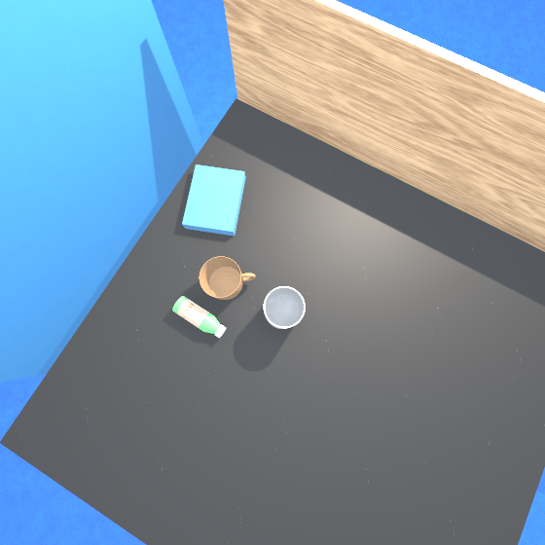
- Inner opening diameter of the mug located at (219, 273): 10 centimetres
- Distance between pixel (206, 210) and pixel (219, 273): 17 centimetres
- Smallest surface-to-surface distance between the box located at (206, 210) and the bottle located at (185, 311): 18 centimetres
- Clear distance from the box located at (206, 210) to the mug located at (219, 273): 8 centimetres
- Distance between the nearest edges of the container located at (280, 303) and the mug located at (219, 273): 6 centimetres
